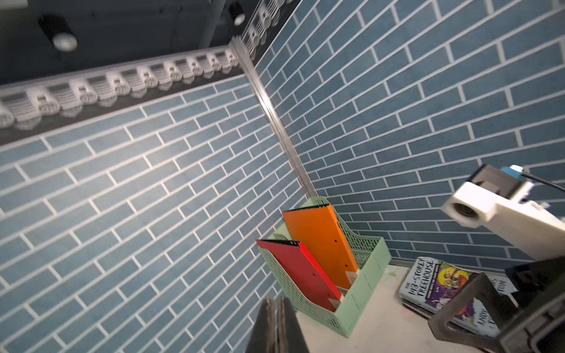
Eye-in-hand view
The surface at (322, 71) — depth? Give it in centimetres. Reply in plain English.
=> The estimated depth of the surface at (322, 71) from the camera is 60.9 centimetres.
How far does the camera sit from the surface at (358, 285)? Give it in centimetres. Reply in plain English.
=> From the lens, the surface at (358, 285) is about 61.2 centimetres away.
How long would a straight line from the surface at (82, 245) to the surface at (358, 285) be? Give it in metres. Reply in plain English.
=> From the surface at (82, 245) to the surface at (358, 285) it is 0.743 metres.
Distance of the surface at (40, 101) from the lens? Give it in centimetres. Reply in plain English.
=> Looking through the camera, the surface at (40, 101) is about 46.9 centimetres away.
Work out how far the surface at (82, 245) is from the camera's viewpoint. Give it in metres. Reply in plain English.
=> The depth of the surface at (82, 245) is 0.465 metres.
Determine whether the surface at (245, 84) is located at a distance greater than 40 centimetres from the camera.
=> yes
